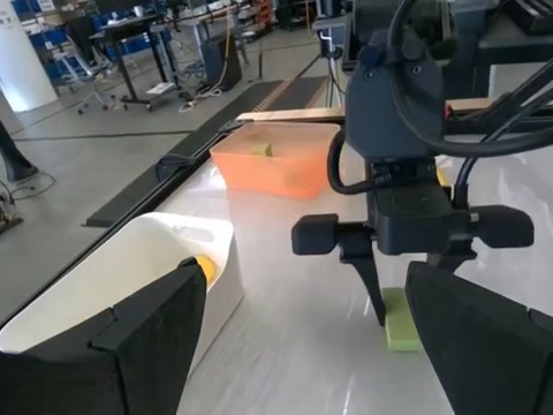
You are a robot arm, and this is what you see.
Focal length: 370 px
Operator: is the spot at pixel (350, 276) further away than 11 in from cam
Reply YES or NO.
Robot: YES.
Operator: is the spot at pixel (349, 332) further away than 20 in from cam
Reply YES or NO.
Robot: NO.
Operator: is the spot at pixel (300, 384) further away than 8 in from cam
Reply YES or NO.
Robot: YES.
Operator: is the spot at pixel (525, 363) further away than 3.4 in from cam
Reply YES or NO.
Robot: NO.
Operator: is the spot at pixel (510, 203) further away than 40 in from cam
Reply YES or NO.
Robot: NO.
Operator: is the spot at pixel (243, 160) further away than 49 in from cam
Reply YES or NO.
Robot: NO.
